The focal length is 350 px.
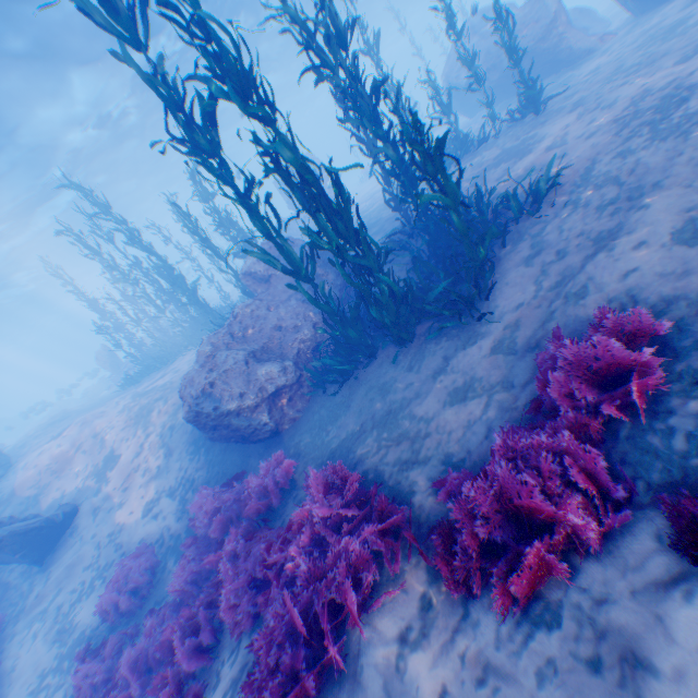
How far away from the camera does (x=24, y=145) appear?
18500 mm

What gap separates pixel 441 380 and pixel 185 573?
6.01 meters

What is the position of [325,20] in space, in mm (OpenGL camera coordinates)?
(-393, 5513, -5852)

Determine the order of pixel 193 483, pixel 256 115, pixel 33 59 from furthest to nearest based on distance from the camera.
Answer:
pixel 33 59 > pixel 193 483 > pixel 256 115

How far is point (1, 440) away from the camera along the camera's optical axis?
1571 inches

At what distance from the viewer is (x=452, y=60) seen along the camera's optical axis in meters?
17.7

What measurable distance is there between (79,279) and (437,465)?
62560 mm

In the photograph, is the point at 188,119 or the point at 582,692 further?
the point at 188,119

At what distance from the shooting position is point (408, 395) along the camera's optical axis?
19.4ft

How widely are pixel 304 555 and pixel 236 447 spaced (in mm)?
5404

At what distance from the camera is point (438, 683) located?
2648mm

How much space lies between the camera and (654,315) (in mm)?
3385

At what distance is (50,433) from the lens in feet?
55.5

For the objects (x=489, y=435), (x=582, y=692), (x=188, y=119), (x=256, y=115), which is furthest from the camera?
(x=188, y=119)

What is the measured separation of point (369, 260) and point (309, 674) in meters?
5.43

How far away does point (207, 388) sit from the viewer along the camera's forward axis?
26.7ft

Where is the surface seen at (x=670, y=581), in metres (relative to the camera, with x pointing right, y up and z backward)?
(1.91, -1.38, -2.07)

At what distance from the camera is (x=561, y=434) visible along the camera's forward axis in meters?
3.05

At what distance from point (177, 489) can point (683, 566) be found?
10.0 metres

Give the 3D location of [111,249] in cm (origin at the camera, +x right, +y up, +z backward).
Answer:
(-3301, 1389, -4856)

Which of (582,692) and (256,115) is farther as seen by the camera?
(256,115)

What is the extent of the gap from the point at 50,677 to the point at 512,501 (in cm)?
1035

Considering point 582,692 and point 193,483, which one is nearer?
point 582,692
